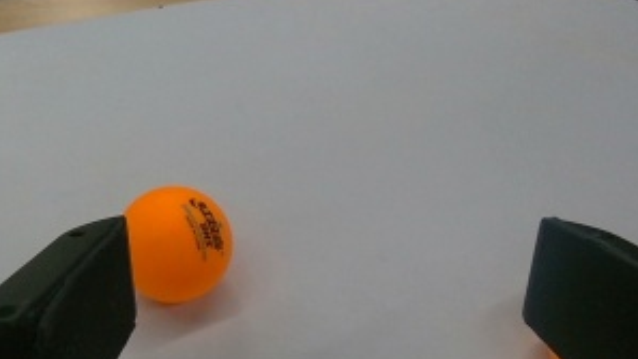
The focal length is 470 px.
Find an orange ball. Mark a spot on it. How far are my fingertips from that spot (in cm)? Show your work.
Where the fingertips would meet: at (323, 242), depth ≈ 11.2 cm
Orange ball: at (177, 241), depth ≈ 14.6 cm
Forward = object depth − fingertip depth = 14.6 − 11.2 = 3.4 cm
Right of the fingertips ≈ -4.3 cm
Down from the fingertips ≈ 0.0 cm
Total distance = √(forward² + right² + down²) = √(3.4² + (-4.3)² + 0.0²) = 5.5 cm
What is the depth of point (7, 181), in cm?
20.5
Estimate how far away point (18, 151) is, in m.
0.218
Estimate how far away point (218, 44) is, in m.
0.301
